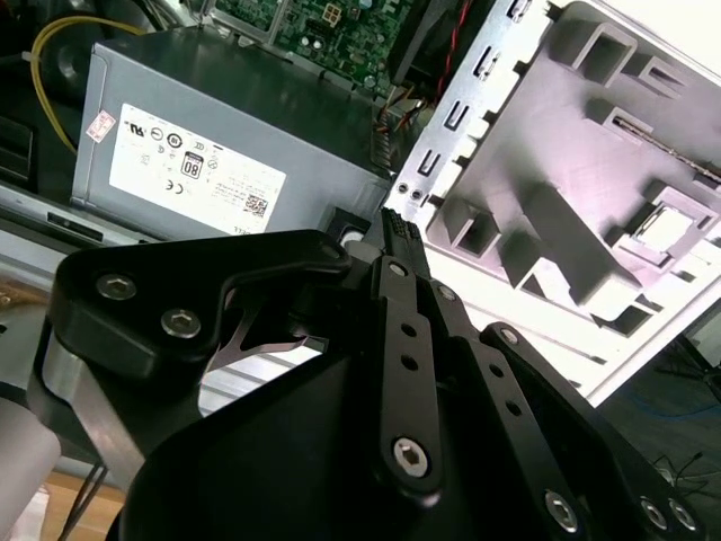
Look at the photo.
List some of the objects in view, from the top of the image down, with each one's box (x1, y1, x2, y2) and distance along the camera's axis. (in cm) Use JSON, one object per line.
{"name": "green circuit board", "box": [216, 0, 413, 97], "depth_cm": 30.5}
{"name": "gray plastic front panel", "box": [428, 2, 721, 277], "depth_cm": 34.5}
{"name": "yellow cable", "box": [30, 16, 145, 154], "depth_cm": 25.8}
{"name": "gray power supply unit", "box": [73, 28, 391, 239], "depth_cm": 20.1}
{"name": "gray plastic front panel", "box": [73, 37, 389, 239], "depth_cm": 21.1}

